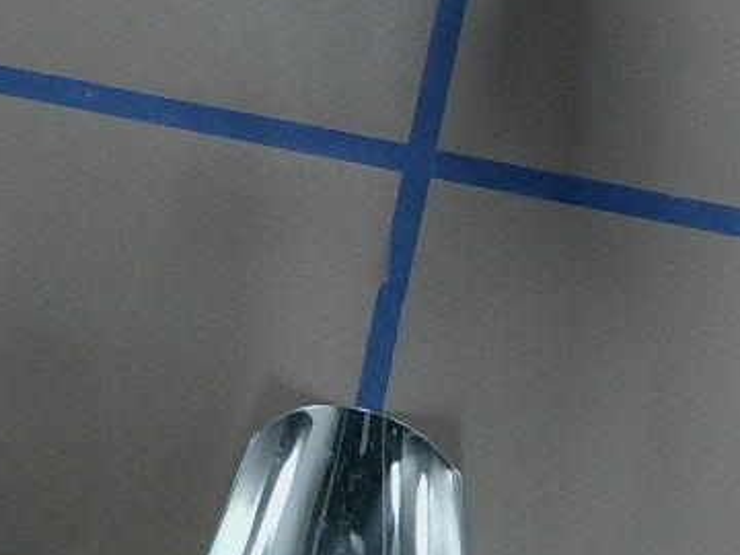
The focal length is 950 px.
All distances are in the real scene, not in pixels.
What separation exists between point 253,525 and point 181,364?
0.062 m

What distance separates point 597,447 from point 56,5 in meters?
0.247

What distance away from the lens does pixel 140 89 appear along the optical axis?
335 mm

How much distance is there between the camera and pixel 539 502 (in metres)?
0.337

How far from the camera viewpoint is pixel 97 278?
331 mm

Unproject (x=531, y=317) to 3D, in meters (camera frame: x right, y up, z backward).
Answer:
(0.057, -0.014, -0.340)

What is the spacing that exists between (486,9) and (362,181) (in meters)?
0.075

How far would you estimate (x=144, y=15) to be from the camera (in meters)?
0.337

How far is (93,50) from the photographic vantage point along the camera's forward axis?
1.099ft

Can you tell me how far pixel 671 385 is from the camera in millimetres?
342

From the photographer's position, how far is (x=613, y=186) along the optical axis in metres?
0.344

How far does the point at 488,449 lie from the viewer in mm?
337

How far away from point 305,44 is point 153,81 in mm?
56

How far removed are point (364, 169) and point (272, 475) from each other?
112 mm

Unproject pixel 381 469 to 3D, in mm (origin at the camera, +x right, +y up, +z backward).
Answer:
(4, -65, -319)

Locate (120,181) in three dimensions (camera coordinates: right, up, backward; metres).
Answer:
(-0.089, 0.034, -0.333)

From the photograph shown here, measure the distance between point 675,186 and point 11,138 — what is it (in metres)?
0.236

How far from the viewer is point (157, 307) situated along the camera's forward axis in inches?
13.06
